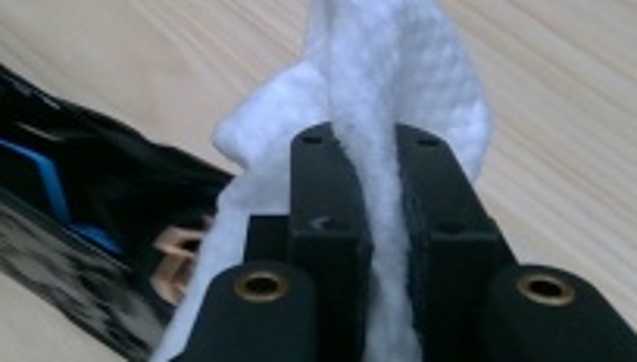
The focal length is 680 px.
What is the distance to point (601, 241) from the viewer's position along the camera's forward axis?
19.5 cm

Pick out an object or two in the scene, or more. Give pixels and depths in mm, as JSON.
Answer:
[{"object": "white wet wipe", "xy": [398, 67], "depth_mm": 110}]

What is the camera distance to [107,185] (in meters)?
0.124

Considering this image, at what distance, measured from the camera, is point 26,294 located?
17.3 cm

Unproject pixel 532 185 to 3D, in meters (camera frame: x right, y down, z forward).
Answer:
(0.063, 0.001, 0.205)

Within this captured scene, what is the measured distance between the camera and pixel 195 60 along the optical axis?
226 mm

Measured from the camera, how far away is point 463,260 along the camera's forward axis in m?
0.077

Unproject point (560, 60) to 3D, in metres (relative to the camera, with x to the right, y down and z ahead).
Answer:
(0.084, -0.042, 0.237)

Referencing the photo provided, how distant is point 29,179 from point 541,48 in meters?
0.181

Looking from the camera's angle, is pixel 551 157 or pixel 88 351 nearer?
pixel 88 351

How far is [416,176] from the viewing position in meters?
0.090

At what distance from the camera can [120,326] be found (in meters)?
0.140

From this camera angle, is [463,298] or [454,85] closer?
[463,298]

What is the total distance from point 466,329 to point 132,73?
170mm

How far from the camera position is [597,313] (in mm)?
67

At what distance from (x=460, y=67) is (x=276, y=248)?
64 mm

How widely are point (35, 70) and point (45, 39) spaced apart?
15mm

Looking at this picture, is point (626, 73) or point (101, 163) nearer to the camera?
point (101, 163)
